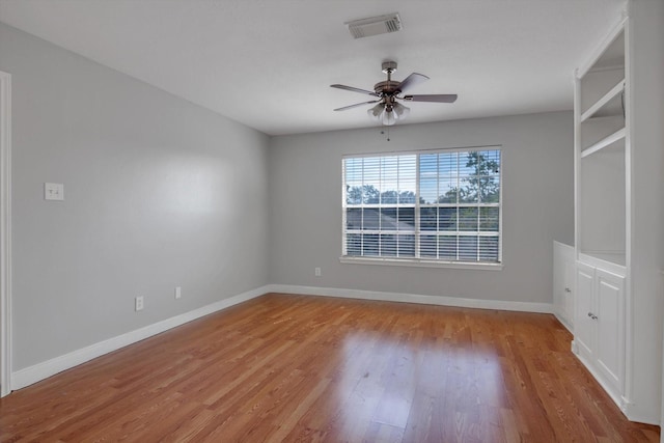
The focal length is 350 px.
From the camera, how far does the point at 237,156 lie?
4.98 meters

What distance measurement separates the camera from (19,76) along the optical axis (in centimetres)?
251

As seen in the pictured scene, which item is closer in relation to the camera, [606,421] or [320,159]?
[606,421]

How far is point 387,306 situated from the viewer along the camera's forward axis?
4.79 meters

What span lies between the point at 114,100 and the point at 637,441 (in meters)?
4.54

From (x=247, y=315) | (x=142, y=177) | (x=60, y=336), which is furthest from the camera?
(x=247, y=315)

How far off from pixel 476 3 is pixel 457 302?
3.68 m

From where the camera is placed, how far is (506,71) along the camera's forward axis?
3.21 metres

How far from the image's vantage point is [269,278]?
579cm

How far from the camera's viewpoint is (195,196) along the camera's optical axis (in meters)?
4.22

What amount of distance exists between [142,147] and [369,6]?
8.49ft

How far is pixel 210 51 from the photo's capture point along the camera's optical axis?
2826mm

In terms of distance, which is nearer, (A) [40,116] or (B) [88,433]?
(B) [88,433]

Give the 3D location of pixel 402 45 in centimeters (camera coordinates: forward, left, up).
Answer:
(273, -55, 138)

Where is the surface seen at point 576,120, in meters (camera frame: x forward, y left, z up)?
(3.12, -2.18, 0.90)

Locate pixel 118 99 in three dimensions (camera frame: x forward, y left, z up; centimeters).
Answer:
(326, 199, 114)

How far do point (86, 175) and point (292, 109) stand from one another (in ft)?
7.62

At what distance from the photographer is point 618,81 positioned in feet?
9.73

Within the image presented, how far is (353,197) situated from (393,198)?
2.08ft

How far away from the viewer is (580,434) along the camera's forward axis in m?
1.98

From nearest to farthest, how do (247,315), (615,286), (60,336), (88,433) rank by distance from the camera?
1. (88,433)
2. (615,286)
3. (60,336)
4. (247,315)

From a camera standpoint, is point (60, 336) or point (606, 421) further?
point (60, 336)

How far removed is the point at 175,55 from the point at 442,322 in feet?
12.5
